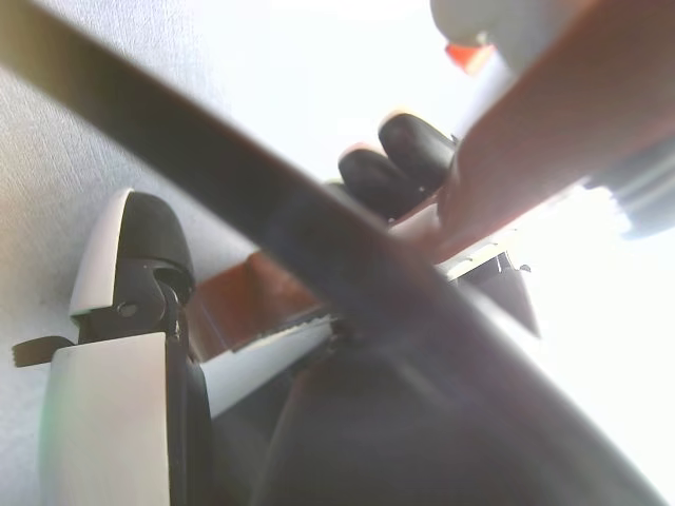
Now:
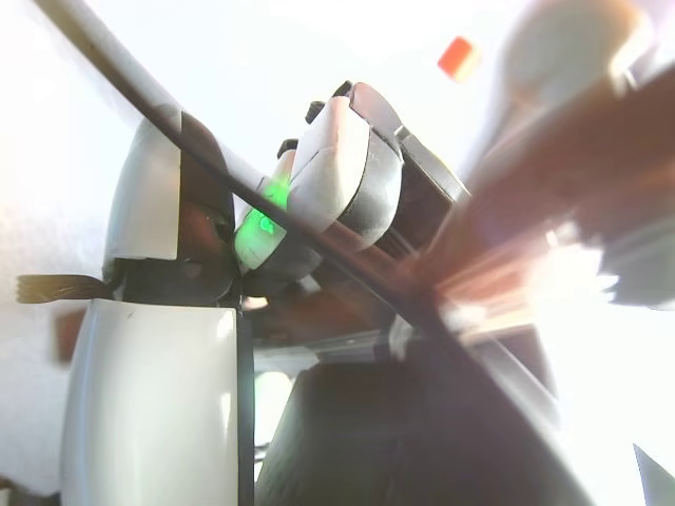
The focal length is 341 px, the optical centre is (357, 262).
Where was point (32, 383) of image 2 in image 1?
out of view
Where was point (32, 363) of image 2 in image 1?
out of view
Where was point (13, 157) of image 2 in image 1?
out of view
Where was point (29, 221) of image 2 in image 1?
out of view
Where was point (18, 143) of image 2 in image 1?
out of view
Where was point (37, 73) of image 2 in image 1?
out of view
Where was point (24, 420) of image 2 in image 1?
out of view
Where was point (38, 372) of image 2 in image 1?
out of view
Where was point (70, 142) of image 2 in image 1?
out of view
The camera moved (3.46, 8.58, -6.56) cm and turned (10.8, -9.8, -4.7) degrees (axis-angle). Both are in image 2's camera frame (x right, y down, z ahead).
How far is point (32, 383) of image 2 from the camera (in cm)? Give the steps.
Same point in image 1: out of view, so can't triangulate
Estimated depth ≈ 29.5 cm
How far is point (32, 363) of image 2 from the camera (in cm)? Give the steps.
Same point in image 1: out of view, so can't triangulate
Estimated depth ≈ 28.0 cm
